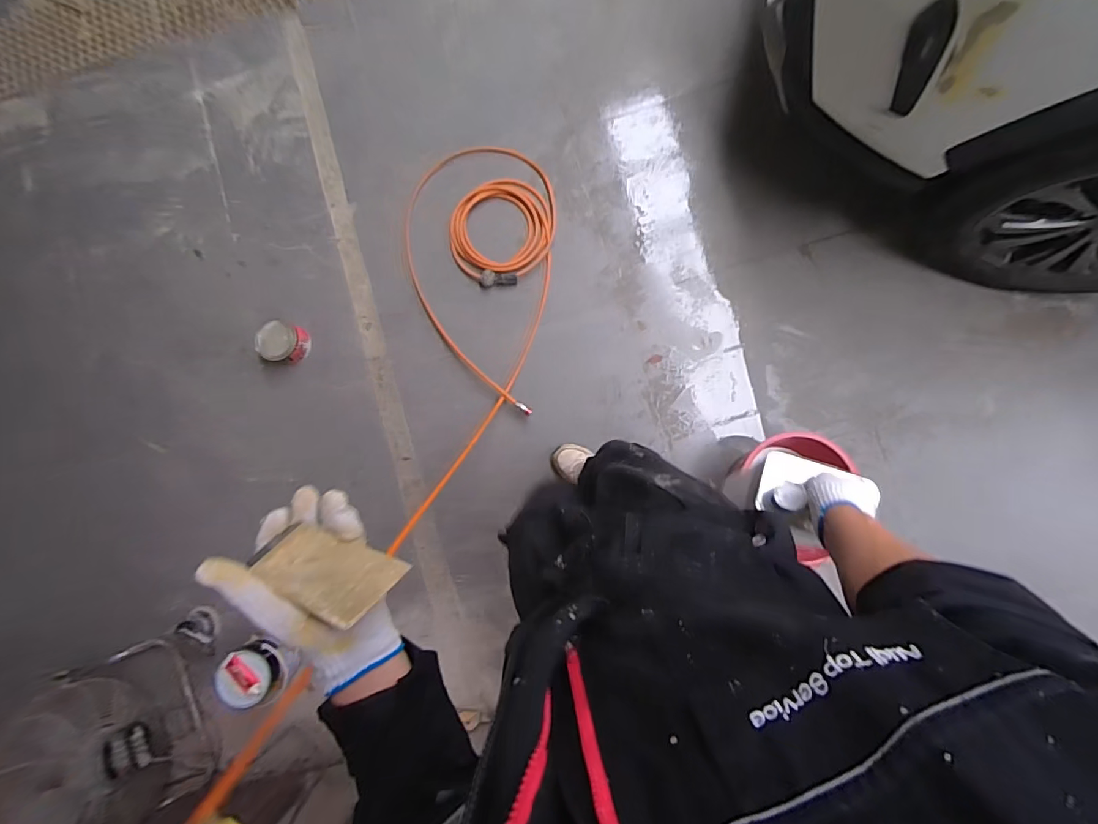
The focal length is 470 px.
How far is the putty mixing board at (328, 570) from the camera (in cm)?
41.5
